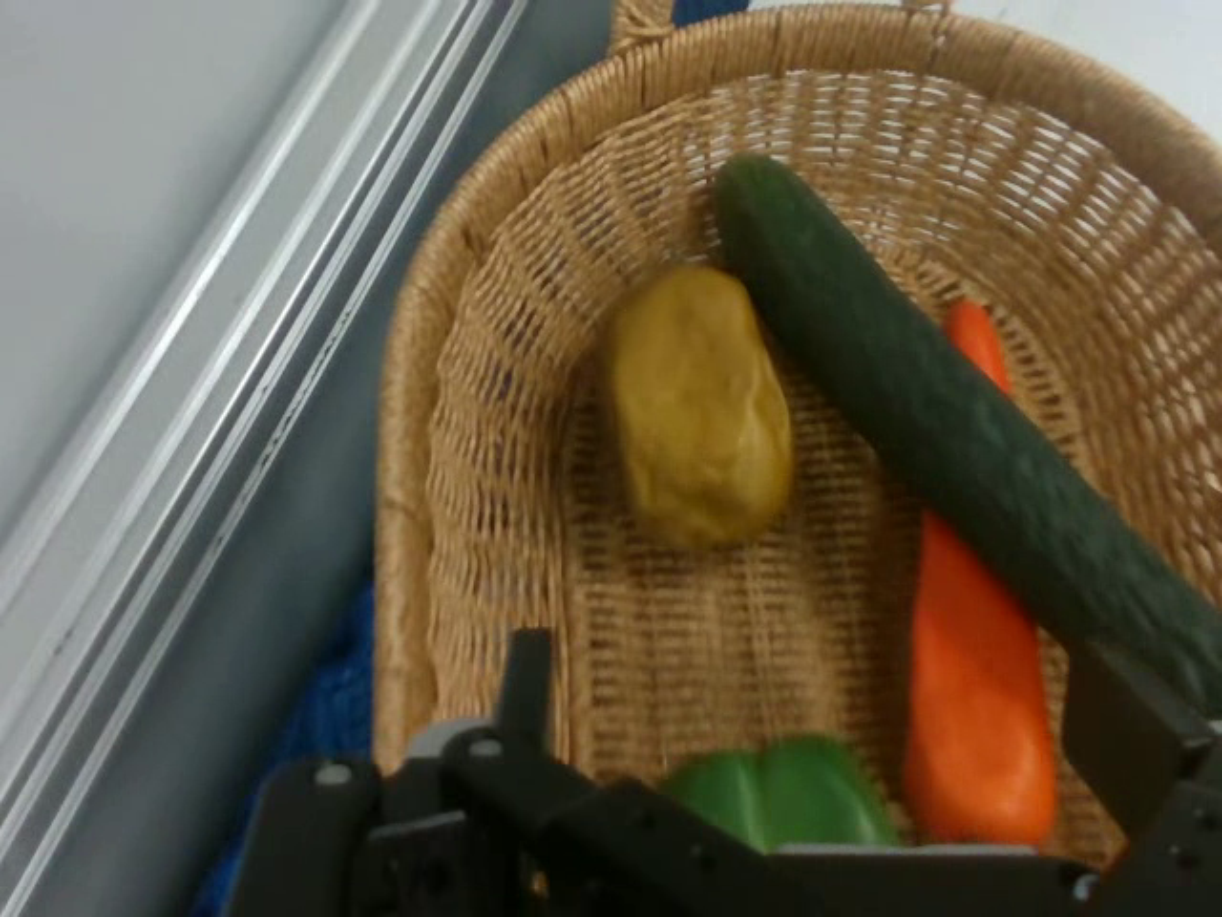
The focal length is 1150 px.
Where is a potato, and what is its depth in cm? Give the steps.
Position in the image: (701, 430)
Edges: (668, 272), (729, 542)
Apparent size = sqrt((729 - 668)^2 + (542 - 272)^2) = 277 px
True size: about 8.8 cm
Distance from the camera = focal length * true size / apparent size = 1150 * 8.8 / 277 = 36.5 cm
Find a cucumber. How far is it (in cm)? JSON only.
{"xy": [955, 430], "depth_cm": 33.8}
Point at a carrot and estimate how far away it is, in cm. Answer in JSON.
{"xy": [978, 690], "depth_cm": 32.0}
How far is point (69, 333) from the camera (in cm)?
43.5
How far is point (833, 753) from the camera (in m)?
0.296
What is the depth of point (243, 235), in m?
0.509
